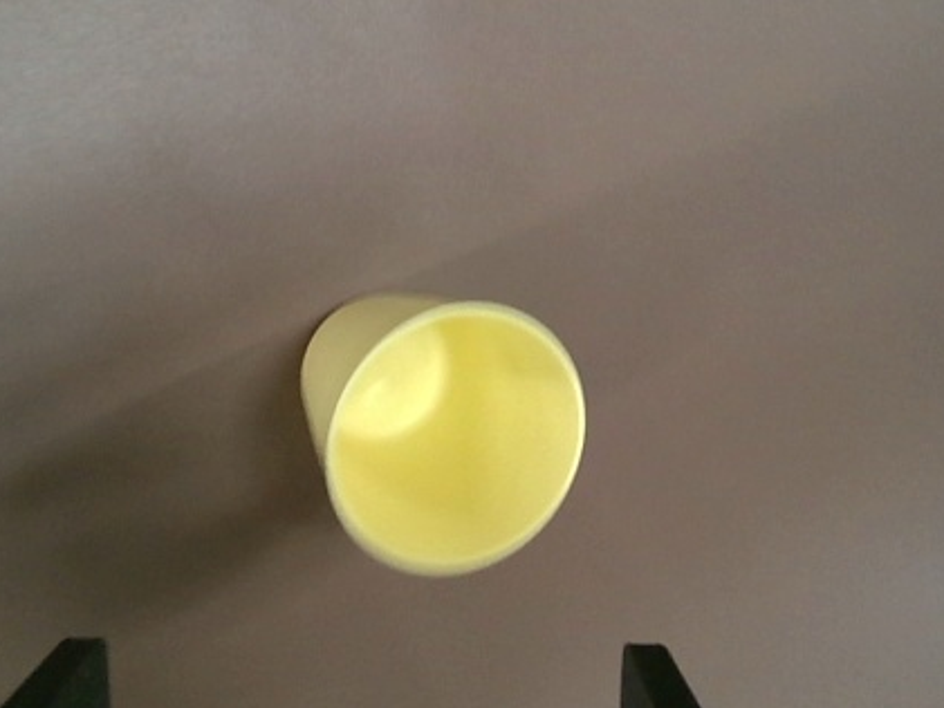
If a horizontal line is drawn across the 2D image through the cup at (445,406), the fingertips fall below it.
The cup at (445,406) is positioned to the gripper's right.
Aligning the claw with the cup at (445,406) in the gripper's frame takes 1.7 centimetres right and 2.2 centimetres up.
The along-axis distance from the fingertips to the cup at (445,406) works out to 14.2 centimetres.
